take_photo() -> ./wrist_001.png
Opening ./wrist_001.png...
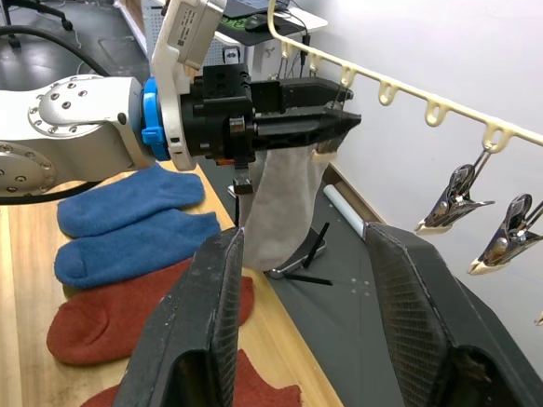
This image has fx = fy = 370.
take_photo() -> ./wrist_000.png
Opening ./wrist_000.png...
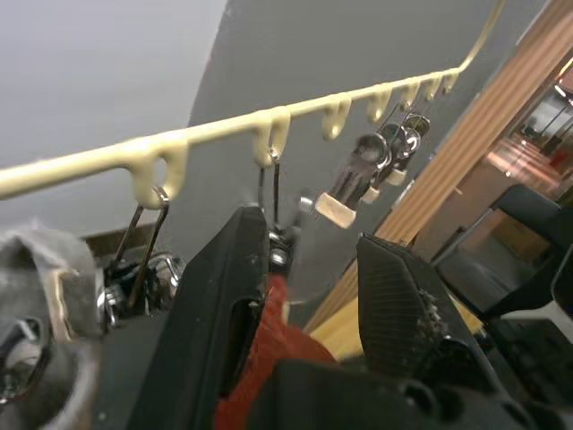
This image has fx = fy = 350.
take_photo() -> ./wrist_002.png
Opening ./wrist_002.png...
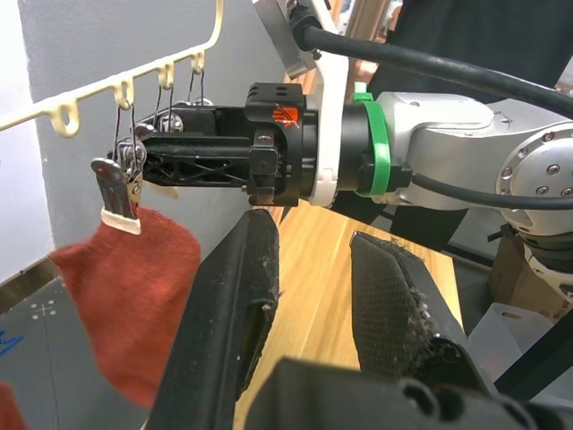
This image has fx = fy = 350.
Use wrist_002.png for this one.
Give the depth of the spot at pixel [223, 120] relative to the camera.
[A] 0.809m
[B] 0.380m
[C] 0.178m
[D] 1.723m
C
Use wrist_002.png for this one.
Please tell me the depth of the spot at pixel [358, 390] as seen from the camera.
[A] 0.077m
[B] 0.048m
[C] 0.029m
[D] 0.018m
B
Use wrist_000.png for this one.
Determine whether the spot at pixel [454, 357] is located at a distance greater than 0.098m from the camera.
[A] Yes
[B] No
B
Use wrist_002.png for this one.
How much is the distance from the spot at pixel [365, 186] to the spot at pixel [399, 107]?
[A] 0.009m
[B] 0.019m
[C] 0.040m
C
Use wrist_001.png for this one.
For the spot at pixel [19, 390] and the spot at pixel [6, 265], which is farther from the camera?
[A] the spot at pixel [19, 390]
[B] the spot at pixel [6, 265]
B
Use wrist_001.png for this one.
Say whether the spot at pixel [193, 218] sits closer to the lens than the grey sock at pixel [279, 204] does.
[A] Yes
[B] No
B
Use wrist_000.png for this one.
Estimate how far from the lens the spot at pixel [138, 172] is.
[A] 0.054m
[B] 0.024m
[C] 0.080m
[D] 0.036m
C
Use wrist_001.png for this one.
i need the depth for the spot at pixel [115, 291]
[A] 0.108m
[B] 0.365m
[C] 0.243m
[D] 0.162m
B
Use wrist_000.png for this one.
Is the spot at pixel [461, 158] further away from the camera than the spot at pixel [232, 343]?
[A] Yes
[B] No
A
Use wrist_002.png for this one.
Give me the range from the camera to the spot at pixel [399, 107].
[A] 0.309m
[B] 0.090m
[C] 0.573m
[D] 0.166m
D
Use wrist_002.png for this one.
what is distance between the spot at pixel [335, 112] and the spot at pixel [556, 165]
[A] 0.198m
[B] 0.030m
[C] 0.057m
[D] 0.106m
D
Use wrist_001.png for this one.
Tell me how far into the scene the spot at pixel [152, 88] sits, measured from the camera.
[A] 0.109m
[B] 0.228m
B
